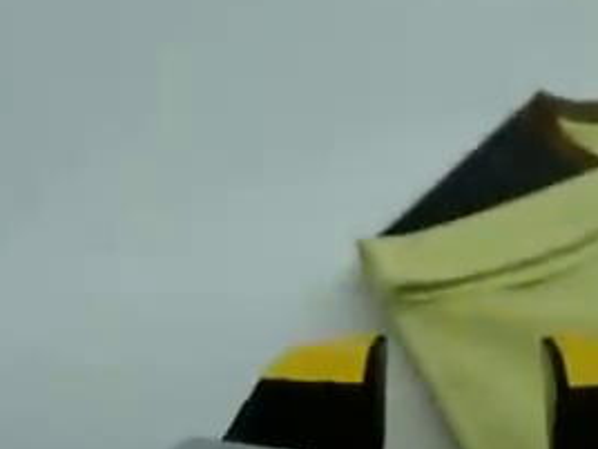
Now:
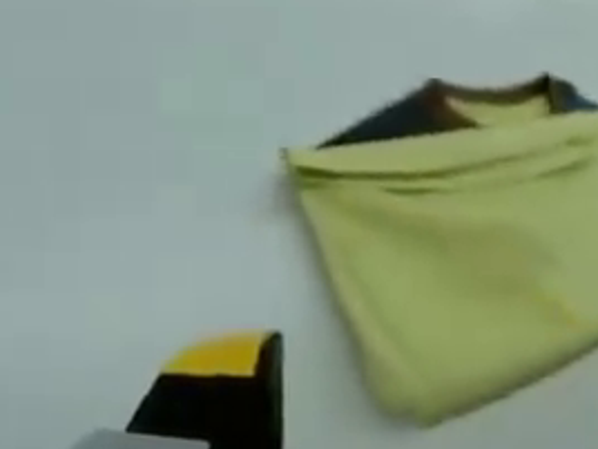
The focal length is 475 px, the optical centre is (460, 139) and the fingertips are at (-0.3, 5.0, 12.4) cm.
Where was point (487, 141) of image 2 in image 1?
out of view
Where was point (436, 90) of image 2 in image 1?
[543, 106]
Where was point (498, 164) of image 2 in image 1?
out of view
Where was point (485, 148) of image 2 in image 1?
out of view
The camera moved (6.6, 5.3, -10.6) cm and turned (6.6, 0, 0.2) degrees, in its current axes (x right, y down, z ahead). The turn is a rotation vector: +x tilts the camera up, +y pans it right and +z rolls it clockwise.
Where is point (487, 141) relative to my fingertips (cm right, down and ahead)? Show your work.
Match in image 1: out of view, so can't triangulate
Depth by eye ≈ 35.4 cm
Right of the camera = (x - centre x) * depth / focal length = (487 - 460) * 35.4 / 475 = 2.0 cm
Down from the camera = (y - centre y) * depth / focal length = (141 - 139) * 35.4 / 475 = 0.1 cm
From the fingertips = (right, down, depth) - fingertips = (2.0, 0.1, 35.4) - (-0.3, 5.0, 12.4) = (2.3, -4.9, 23.0) cm
Between the fingers? no
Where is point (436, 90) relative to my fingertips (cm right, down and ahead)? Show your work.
Match in image 1: (543, 106)
Lens distortion: small
Without the rotation = (543, 106) rotated by (-6.6, 0, -0.2) degrees = (543, 160)
Parallax in x = 543 - 436 = 107 px
Pixels from centre = 543 - 460 = 83 px
Depth = (focal length * move right - pixels from centre * move ahead) / parallax = (475 * 6.6 - 83 * (-10.6)) / 107 = (3135 - (-879.8)) / 107 = 4014.8 / 107 = 37.5 cm
Right of the camera = (x - centre x) * depth / focal length = (436 - 460) * 37.5 / 475 = -1.9 cm
Down from the camera = (y - centre y) * depth / focal length = (90 - 139) * 37.5 / 475 = -3.9 cm
From the fingertips = (right, down, depth) - fingertips = (-1.9, -3.9, 37.5) - (-0.3, 5.0, 12.4) = (-1.6, -8.9, 25.1) cm
Between the fingers? no
